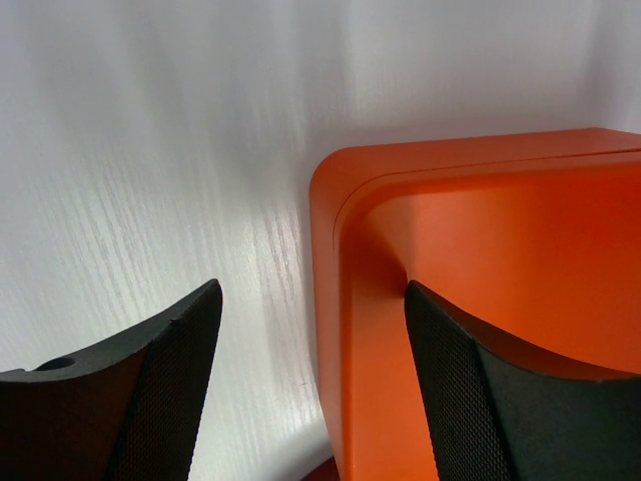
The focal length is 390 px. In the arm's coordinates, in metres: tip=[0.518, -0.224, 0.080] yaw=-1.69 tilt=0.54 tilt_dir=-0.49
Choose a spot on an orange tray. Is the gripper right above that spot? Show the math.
Orange tray: pixel (481, 201)
Spot straight below the gripper: (289, 236)
Gap right in the picture ≈ 0.060 m
Gap up in the picture ≈ 0.033 m
Picture right, in the arm's axes = (cos(yaw), sin(yaw)) = (cos(-1.69), sin(-1.69)) = (-0.119, -0.993)
Picture up, in the arm's axes = (-sin(yaw), cos(yaw)) = (0.993, -0.119)
Move = gap right × picture right + gap up × picture up = 0.060 × (-0.119, -0.993) + 0.033 × (0.993, -0.119) = (0.026, -0.064) m
Goal = tip + move = (0.518, -0.224) + (0.026, -0.064) = (0.544, -0.288) m
Distance to move = √(0.026² + (-0.064)²) = 0.069 m
Lined up (within 0.02 m)? 0.069 ≥ 0.02, so no
